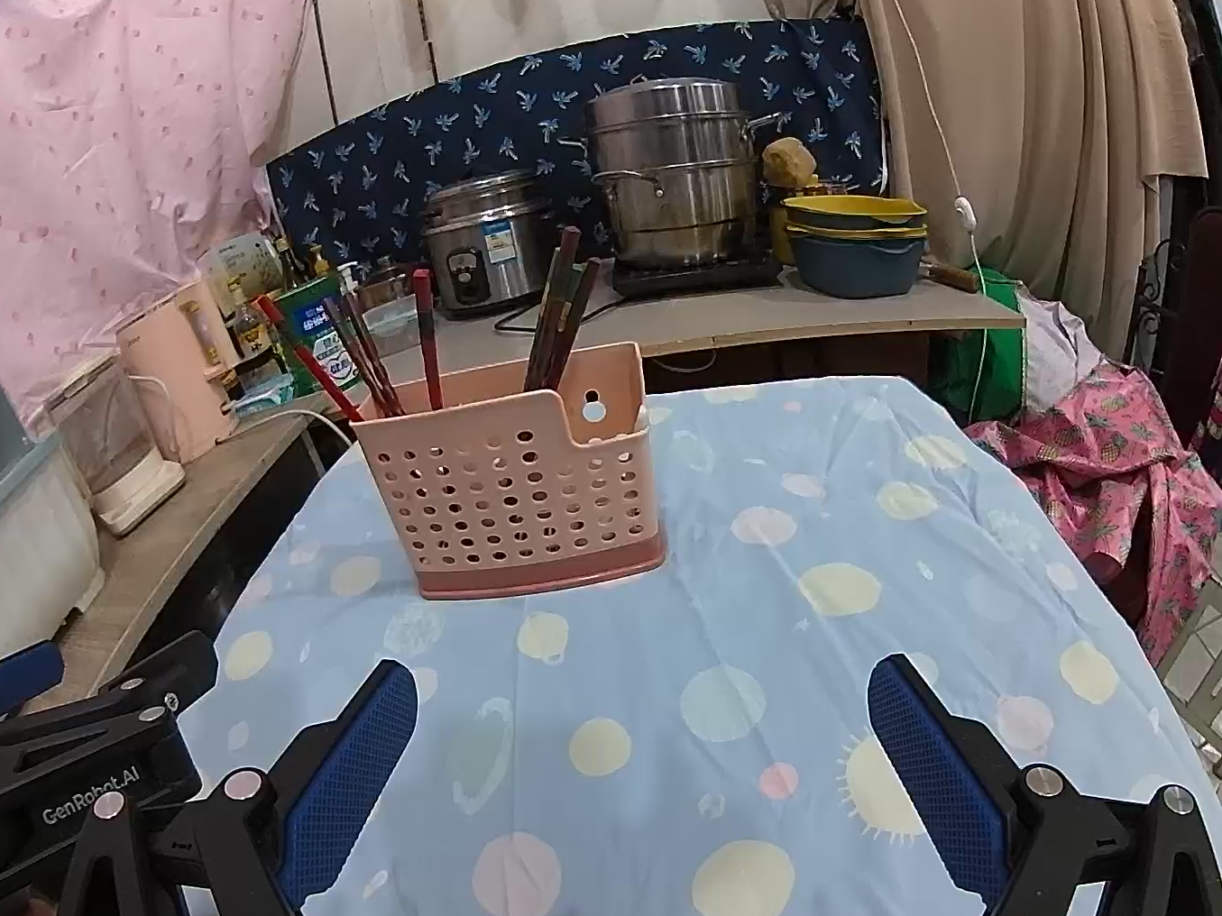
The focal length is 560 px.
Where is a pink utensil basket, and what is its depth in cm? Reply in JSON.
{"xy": [511, 491], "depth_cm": 34.3}
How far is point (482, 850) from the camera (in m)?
0.235
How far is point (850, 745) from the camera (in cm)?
25.7
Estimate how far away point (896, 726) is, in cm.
9.4
